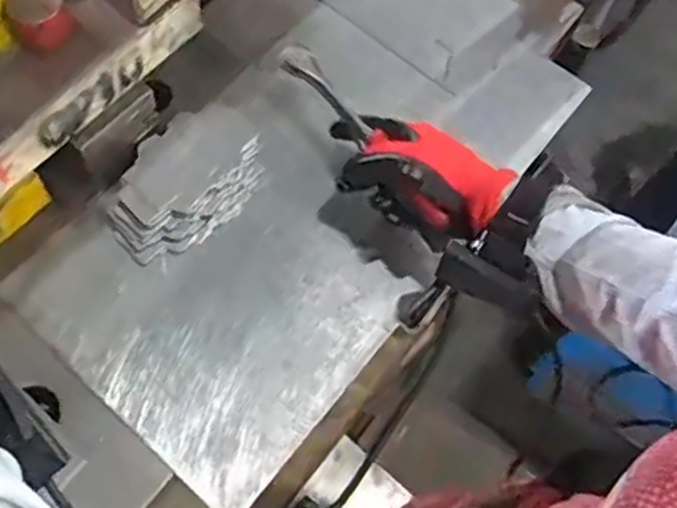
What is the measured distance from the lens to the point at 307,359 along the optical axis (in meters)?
0.598

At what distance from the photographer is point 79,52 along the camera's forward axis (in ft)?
1.764

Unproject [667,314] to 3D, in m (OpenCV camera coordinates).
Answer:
(0.192, 0.034, 0.451)

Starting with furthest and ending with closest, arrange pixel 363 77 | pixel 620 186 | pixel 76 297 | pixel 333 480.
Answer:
pixel 620 186 > pixel 333 480 > pixel 363 77 > pixel 76 297

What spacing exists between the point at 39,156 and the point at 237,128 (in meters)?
0.162

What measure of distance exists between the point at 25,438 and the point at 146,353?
0.679ft

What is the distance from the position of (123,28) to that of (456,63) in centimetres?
32.8

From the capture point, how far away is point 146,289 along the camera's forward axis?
0.608m

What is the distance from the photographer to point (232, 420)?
0.572 meters

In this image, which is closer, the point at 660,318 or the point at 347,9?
the point at 660,318

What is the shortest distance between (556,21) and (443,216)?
32.3 centimetres

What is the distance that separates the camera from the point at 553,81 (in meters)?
0.727

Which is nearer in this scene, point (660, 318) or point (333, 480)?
point (660, 318)

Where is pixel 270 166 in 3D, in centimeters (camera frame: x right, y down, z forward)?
(-6.0, -7.8, 65.6)

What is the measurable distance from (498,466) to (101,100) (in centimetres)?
113.0

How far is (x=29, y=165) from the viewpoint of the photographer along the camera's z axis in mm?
541

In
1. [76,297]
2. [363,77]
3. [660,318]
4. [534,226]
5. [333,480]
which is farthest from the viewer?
[333,480]

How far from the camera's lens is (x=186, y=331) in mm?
594

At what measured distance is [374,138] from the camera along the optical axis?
1.894ft

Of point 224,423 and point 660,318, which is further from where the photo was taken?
point 224,423

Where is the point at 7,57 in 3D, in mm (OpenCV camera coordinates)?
(-242, -143, 530)

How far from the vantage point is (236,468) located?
0.561 meters

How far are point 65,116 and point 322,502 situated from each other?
98.5 cm
